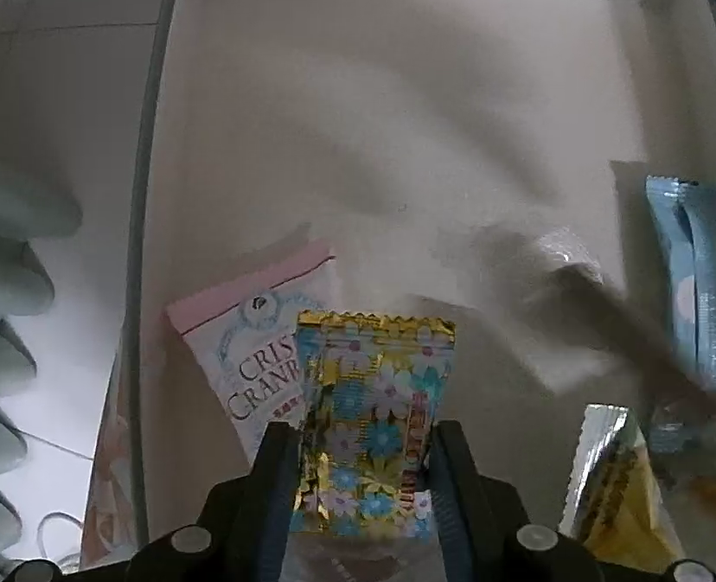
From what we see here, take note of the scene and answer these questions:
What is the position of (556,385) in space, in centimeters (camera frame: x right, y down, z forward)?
(6.5, 3.1, 16.5)

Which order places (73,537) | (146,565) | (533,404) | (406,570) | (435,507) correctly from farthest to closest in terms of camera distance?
(73,537)
(533,404)
(406,570)
(435,507)
(146,565)

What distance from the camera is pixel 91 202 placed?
78.3 cm

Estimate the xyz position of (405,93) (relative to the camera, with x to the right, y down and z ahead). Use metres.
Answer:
(0.016, -0.069, 0.178)

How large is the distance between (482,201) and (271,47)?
95mm

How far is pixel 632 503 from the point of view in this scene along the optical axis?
0.391ft

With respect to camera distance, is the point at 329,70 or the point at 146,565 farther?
the point at 329,70

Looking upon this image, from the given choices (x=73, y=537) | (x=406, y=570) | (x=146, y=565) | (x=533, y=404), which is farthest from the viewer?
(x=73, y=537)

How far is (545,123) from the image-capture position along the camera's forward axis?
0.578 ft

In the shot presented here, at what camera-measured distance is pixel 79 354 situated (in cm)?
76.0

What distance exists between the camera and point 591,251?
6.71 inches

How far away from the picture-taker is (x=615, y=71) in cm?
17.9

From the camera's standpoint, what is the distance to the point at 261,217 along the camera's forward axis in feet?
0.57

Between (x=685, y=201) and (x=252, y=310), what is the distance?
0.502 ft

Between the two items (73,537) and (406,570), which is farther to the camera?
(73,537)

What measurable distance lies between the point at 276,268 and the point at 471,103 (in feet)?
0.29

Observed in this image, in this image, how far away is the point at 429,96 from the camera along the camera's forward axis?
0.18m

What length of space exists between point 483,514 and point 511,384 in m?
0.09

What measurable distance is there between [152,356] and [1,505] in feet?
2.79

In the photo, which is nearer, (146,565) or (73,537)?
(146,565)

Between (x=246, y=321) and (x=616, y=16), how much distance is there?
0.621 feet

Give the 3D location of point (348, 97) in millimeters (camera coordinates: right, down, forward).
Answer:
(-4, -68, 178)

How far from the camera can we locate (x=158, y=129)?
15.3cm
